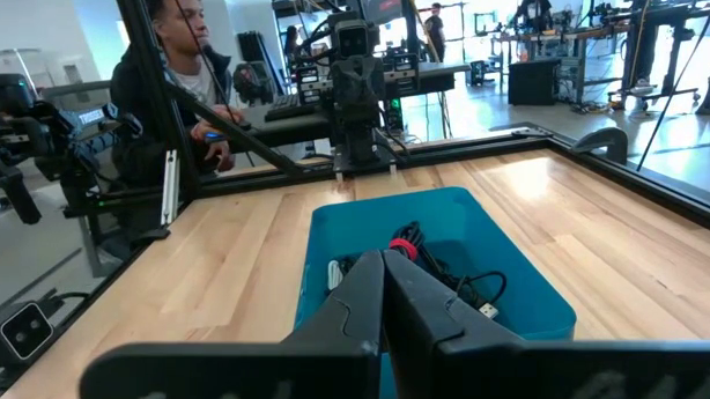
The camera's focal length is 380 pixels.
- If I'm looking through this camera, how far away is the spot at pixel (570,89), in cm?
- 433.9 cm
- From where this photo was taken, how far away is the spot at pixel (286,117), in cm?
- 112.5 cm
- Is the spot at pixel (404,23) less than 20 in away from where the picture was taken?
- Nope
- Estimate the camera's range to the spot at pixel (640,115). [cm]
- 365.0 cm
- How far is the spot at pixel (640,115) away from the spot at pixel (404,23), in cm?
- 371.9 cm
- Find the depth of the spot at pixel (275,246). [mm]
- 521 mm
